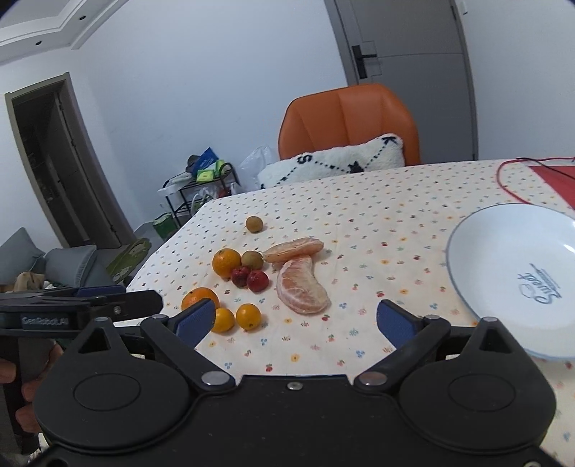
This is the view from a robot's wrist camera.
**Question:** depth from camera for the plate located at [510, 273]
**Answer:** ~202 mm.

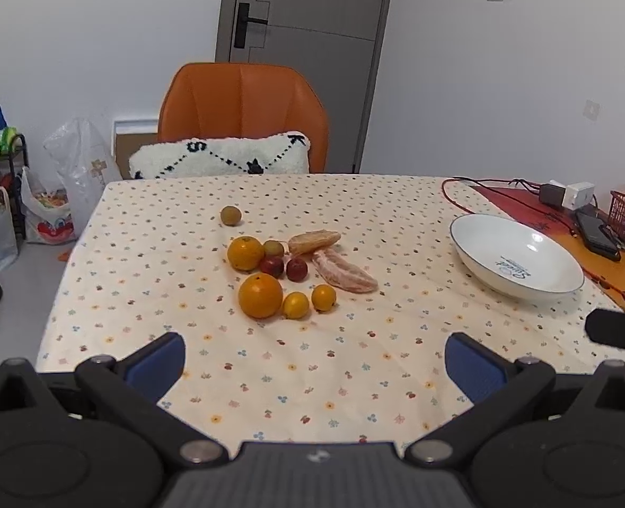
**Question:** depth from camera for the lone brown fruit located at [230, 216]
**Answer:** ~510 mm.

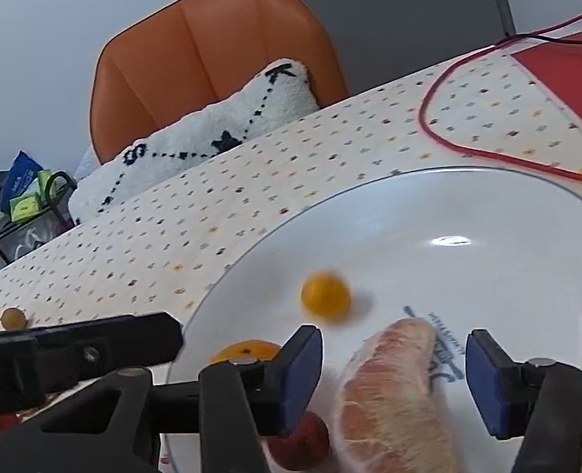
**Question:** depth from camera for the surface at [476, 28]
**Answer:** ~1735 mm.

